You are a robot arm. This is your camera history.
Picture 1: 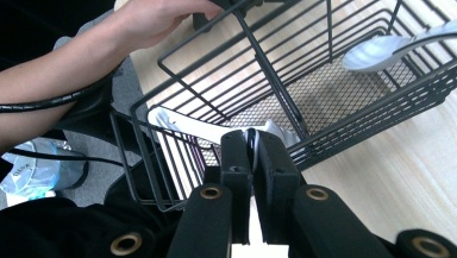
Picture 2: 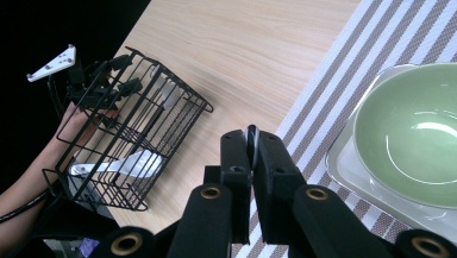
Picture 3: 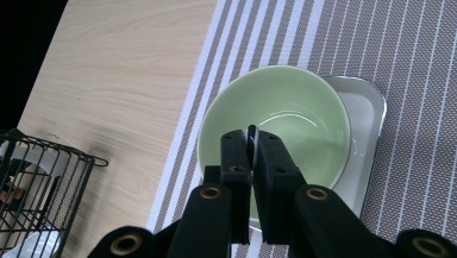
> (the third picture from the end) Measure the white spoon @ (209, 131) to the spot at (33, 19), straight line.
130.0 cm.
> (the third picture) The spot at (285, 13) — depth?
30.5 cm.
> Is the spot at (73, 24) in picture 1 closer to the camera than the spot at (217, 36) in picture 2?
No.
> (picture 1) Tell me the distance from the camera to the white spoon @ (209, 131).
20.6 cm.
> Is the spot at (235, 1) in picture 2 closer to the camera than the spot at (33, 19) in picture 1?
Yes.
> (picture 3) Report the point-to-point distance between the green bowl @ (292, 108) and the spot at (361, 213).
10.5 cm.
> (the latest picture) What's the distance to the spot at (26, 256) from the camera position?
33.7 cm.
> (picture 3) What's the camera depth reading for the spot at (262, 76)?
22.0 cm.
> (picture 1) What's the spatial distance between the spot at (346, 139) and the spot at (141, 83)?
27.2 cm.
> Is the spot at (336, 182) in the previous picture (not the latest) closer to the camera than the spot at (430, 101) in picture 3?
No.
